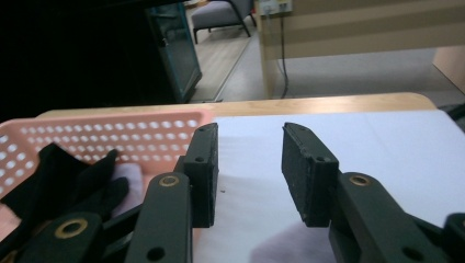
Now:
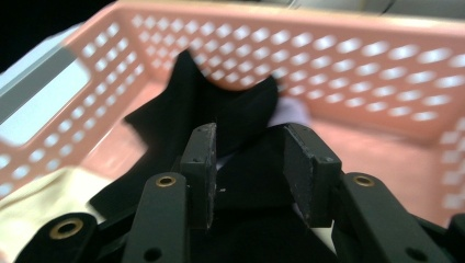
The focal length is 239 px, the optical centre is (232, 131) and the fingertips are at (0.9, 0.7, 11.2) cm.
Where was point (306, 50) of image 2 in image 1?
[142, 131]
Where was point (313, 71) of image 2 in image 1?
[146, 143]
